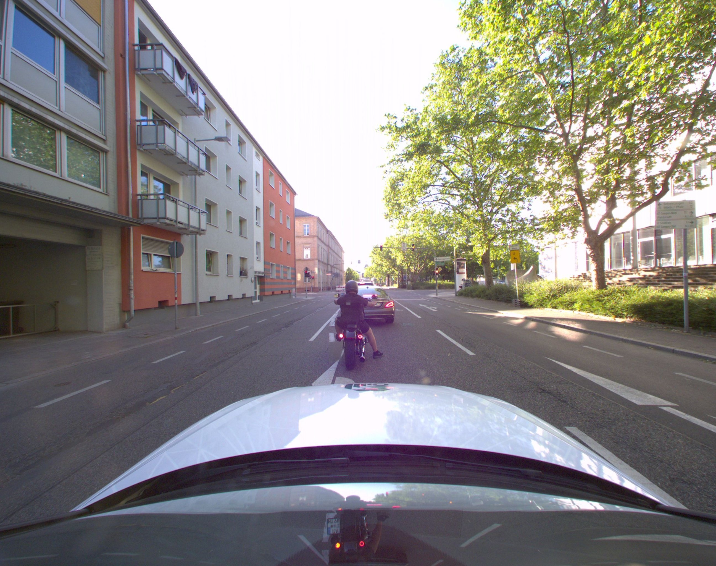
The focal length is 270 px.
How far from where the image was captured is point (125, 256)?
9514 mm

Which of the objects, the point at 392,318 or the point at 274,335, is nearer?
the point at 274,335

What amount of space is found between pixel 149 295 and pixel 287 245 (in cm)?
1882

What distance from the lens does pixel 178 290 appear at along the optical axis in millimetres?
12093

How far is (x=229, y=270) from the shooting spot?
16992 mm

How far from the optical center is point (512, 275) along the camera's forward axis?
18.3m

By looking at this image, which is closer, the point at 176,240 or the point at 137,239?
the point at 137,239

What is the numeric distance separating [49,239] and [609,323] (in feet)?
57.8

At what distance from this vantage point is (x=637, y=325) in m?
8.24

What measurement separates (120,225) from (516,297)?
61.1ft

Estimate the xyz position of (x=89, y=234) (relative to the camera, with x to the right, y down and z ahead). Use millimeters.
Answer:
(-9168, -1553, 8993)

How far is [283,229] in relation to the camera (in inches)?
1081

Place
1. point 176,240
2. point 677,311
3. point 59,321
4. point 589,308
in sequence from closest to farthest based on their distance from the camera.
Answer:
point 677,311 < point 59,321 < point 589,308 < point 176,240

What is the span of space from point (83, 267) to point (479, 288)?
77.9 feet

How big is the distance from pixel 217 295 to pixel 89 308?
250 inches

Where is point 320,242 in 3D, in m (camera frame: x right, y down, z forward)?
(-8.32, -7.49, 51.93)

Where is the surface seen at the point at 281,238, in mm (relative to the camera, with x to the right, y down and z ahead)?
(-8250, -4245, 27161)

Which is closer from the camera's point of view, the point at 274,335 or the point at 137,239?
the point at 274,335

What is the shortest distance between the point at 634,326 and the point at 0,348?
1725 cm

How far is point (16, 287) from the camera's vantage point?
9.09 m

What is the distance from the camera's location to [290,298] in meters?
28.3

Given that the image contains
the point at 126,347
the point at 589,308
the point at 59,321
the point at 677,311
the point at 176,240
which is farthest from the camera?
the point at 176,240

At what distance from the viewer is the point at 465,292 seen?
79.3 ft
